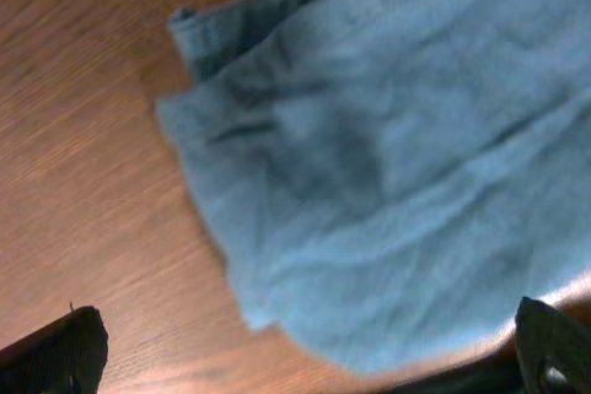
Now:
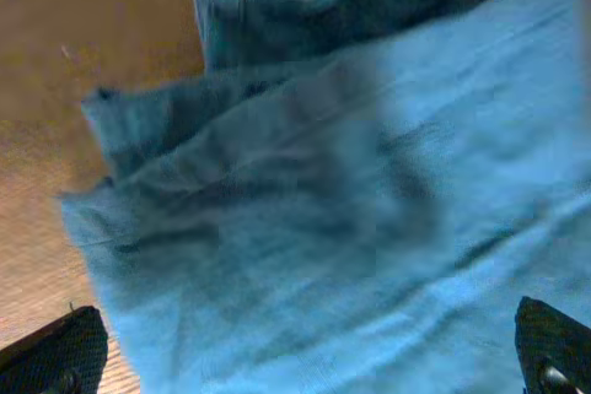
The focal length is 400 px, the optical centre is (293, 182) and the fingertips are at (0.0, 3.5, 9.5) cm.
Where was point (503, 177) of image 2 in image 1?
[524, 71]
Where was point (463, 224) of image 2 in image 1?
[493, 109]
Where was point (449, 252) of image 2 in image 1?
[482, 133]
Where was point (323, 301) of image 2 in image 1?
[377, 179]
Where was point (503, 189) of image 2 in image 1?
[525, 82]
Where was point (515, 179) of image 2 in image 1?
[536, 72]
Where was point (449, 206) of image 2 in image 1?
[479, 95]
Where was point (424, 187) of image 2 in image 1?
[456, 78]
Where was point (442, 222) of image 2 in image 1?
[474, 109]
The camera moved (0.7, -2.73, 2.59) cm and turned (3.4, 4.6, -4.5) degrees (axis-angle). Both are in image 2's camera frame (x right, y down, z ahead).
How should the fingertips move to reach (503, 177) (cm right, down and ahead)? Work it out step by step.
In image 1: (524, 71)
Lens distortion: small
Without the rotation = (524, 71) rotated by (-3.4, -4.6, 4.5) degrees = (487, 116)
Parallax in y = 116 − 177 = -61 px
Pixels from centre = 116 − 182 = -66 px
Depth = (focal length × move down − pixels from centre × move ahead) ÷ parallax = (400 × (-2.73) − (-66) × 2.59) ÷ (-61) = (-1092 − (-170.94)) ÷ (-61) = -921.06 ÷ (-61) = 15.1 cm
Right of the camera = (x − centre x) × depth ÷ focal length = (503 − 293) × 15.1 ÷ 400 = 7.9 cm
Down from the camera = (y − centre y) × depth ÷ focal length = (177 − 182) × 15.1 ÷ 400 = -0.2 cm
From the fingertips = (right, down, depth) − fingertips = (7.9, -0.2, 15.1) − (0.0, 3.5, 9.5) = (7.9, -3.7, 5.6) cm
Would the fingertips close on that exact spot? no
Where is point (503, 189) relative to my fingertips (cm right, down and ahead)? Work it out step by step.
In image 1: (525, 82)
Lens distortion: small
Without the rotation = (525, 82) rotated by (-3.4, -4.6, 4.5) degrees = (487, 127)
Parallax in y = 127 − 189 = -62 px
Pixels from centre = 127 − 182 = -55 px
Depth = (focal length × move down − pixels from centre × move ahead) ÷ parallax = (400 × (-2.73) − (-55) × 2.59) ÷ (-62) = (-1092 − (-142.45)) ÷ (-62) = -949.55 ÷ (-62) = 15.3 cm
Right of the camera = (x − centre x) × depth ÷ focal length = (503 − 293) × 15.3 ÷ 400 = 8.0 cm
Down from the camera = (y − centre y) × depth ÷ focal length = (189 − 182) × 15.3 ÷ 400 = 0.3 cm
From the fingertips = (right, down, depth) − fingertips = (8.0, 0.3, 15.3) − (0.0, 3.5, 9.5) = (8.0, -3.2, 5.8) cm
Would the fingertips close on that exact spot? no
